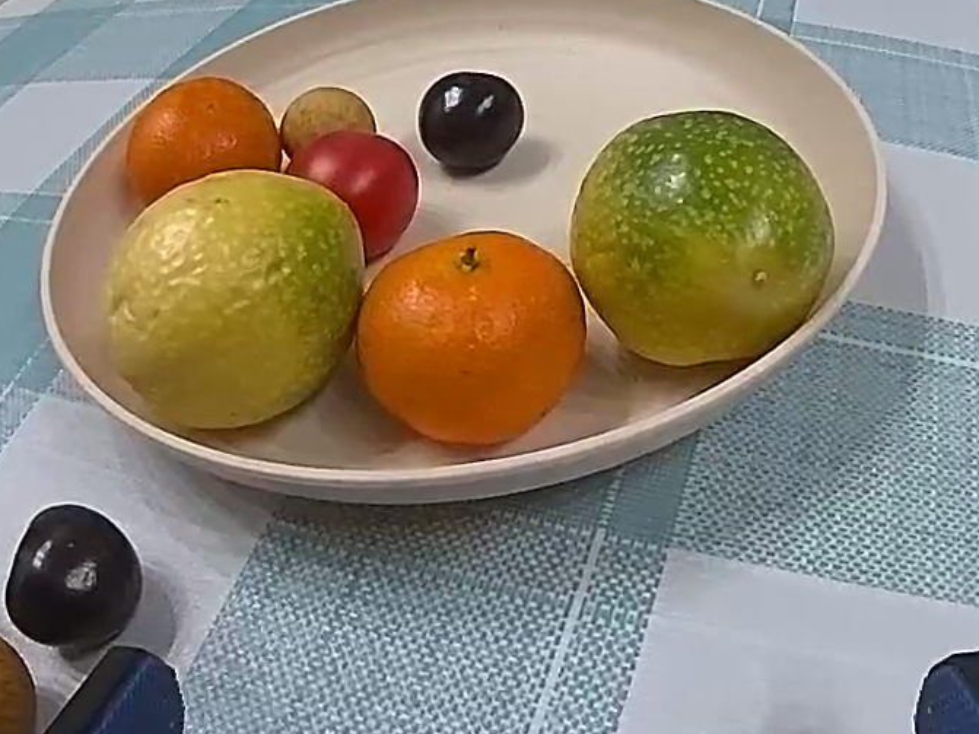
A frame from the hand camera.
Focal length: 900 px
Q: When painting this scene from back to front, would the small tan fruit located at (326, 107) be painted before the green fruit located at (698, 219)?
A: Yes.
Q: If the column index for the small tan fruit located at (326, 107) were accidentally copied from the green fruit located at (698, 219), would it be too small or too large, with columns numbered left to right?
A: Too large.
Q: If the image were flipped so that up becomes down, which side of the small tan fruit located at (326, 107) would the green fruit located at (698, 219) be on, right or left?
A: Right.
Q: If a lamp at the camera lit two equally pale objects, which would get more light, the small tan fruit located at (326, 107) or the green fruit located at (698, 219)?
A: The green fruit.
